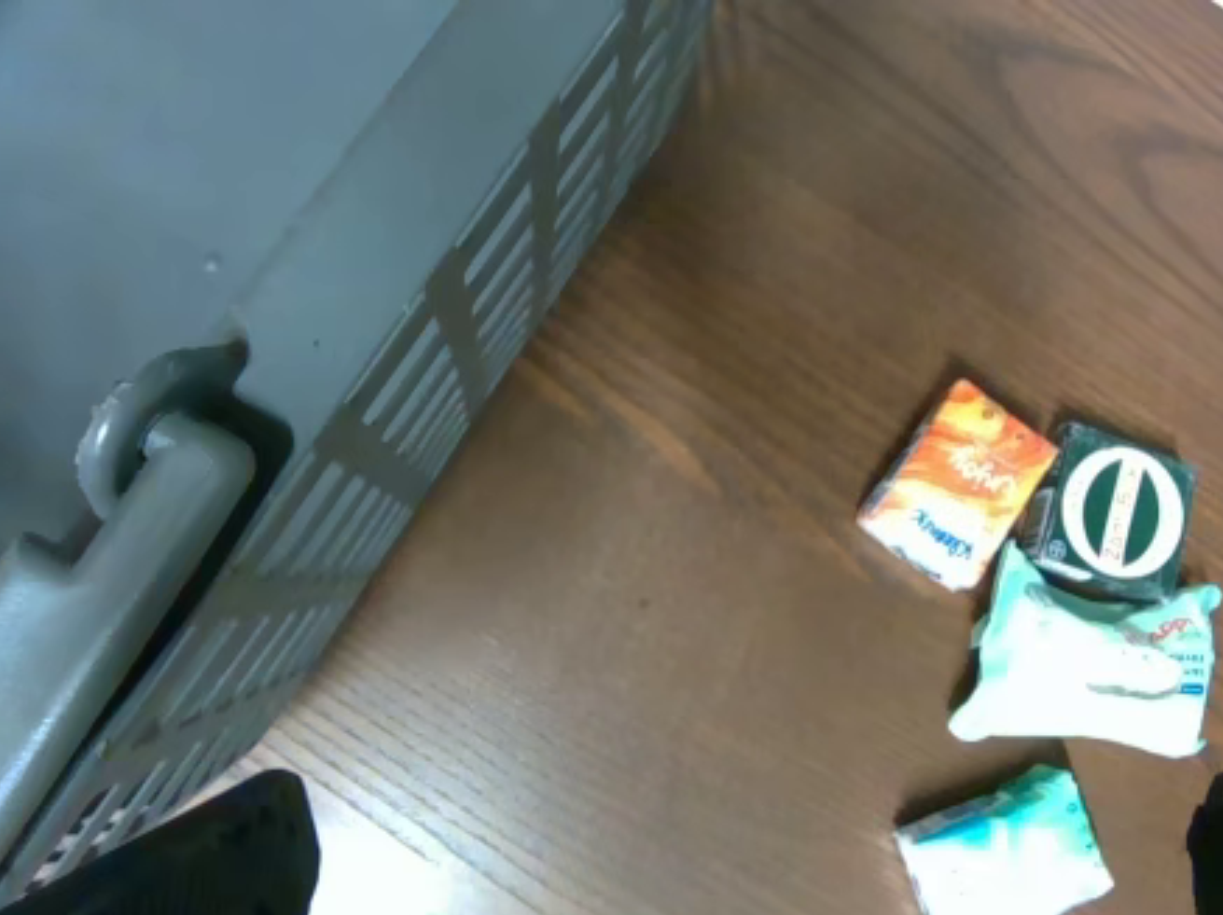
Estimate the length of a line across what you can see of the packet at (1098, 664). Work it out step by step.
Physical span ≈ 9.9 cm
Endpoints: (978, 640), (1208, 687)
Apparent span = sqrt((1208 - 978)^2 + (687 - 640)^2) = 235 px
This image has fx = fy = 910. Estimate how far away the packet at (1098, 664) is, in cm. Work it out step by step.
Distance from the camera = focal length * physical span / apparent span = 910 * 9.9 / 235 = 38.3 cm
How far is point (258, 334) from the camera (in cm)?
10.4
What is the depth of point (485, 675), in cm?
35.9
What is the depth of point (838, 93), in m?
0.417
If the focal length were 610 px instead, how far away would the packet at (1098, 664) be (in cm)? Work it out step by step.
Distance from the camera = focal length * physical span / apparent span = 610 * 9.9 / 235 = 25.7 cm
